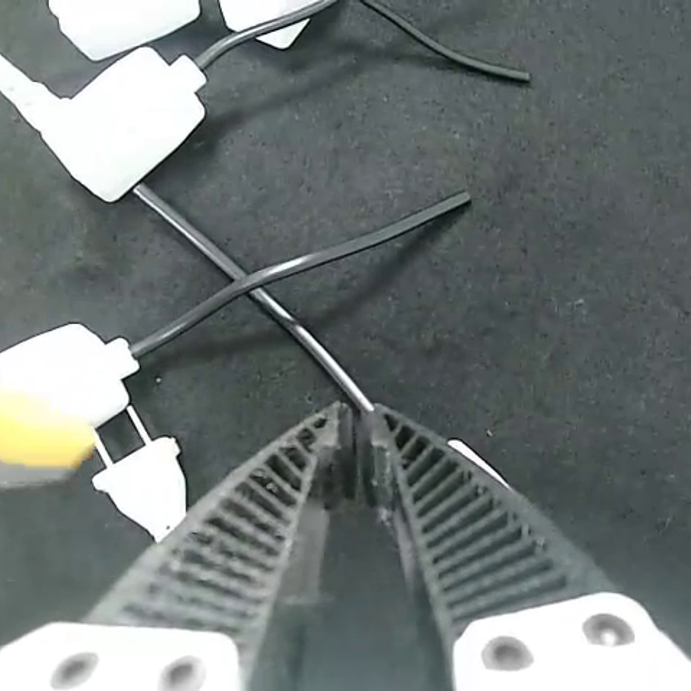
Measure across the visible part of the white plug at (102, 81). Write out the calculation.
True span ≈ 4.6 cm
Edges: (42, 136), (141, 48)
Span in the image = √((141 − 42)² + (136 − 48)²) = 132 px
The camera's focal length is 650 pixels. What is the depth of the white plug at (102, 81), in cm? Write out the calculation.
Depth = focal length × true span ÷ span in the image = 650 × 4.6 ÷ 132 = 22.7 cm
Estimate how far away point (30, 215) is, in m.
0.231
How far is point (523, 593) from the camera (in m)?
0.085
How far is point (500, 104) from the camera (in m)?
0.248
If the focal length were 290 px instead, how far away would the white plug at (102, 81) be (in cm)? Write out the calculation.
Depth = focal length × true span ÷ span in the image = 290 × 4.6 ÷ 132 = 10.1 cm
